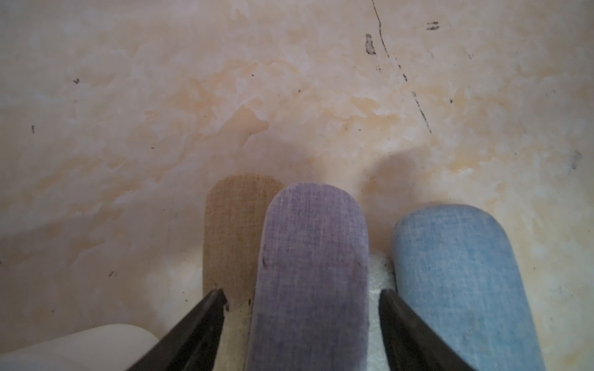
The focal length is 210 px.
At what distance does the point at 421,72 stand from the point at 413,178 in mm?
102

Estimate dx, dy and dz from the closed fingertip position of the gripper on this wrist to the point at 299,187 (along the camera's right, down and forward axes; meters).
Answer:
(0.000, -0.049, 0.004)

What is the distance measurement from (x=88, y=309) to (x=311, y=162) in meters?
0.193

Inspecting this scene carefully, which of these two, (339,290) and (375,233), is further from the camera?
(375,233)

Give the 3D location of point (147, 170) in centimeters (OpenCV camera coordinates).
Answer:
(-12.2, -1.0, 16.7)

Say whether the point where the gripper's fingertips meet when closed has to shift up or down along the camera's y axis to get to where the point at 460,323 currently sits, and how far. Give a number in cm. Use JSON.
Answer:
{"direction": "down", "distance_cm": 1.8}

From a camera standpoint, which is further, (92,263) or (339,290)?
(92,263)

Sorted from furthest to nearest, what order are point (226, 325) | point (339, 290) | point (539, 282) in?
point (539, 282)
point (226, 325)
point (339, 290)

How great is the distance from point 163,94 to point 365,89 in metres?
0.180

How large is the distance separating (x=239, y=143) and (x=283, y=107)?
0.049m

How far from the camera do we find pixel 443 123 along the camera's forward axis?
0.200 metres

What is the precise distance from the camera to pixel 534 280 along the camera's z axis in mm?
185

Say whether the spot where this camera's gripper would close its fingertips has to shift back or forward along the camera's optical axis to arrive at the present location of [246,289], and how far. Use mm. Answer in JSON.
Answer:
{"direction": "forward", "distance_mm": 30}

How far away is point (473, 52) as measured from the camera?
216 mm

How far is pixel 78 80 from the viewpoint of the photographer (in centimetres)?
17.3

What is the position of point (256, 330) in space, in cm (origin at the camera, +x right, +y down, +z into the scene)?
(-1.7, 5.4, 8.2)

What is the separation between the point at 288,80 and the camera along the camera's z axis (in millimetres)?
191

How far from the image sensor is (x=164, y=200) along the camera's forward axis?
16.5 centimetres

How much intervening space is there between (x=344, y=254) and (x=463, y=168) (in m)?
0.175

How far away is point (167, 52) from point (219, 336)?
0.212m

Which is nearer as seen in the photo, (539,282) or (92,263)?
(92,263)

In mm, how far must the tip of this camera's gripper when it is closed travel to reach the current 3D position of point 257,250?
45

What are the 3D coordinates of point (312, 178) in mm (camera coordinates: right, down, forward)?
(11, -4, 179)

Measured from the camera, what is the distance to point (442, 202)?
0.615 ft

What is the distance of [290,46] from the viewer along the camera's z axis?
0.646 feet

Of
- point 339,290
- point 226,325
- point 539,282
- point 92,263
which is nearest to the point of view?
point 339,290

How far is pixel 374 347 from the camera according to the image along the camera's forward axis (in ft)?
0.443
